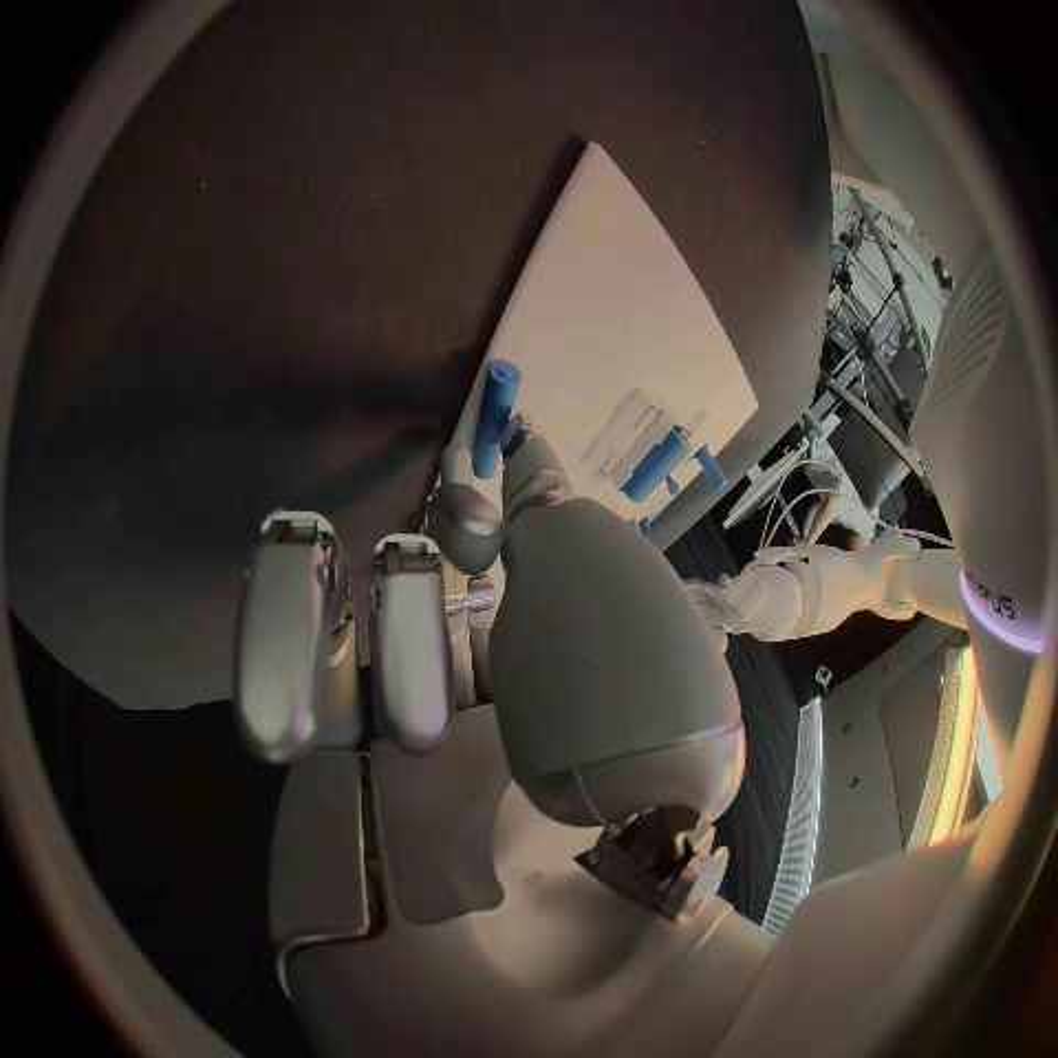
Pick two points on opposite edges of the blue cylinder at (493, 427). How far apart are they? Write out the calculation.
Real span ~ 5.0 cm
Edges: (485, 477), (505, 362)
Span in pixels = sqrt((505 - 485)**2 + (477 - 362)**2) = 117 px
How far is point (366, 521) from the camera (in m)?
0.156
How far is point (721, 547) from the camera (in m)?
2.218
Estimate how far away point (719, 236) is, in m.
0.108
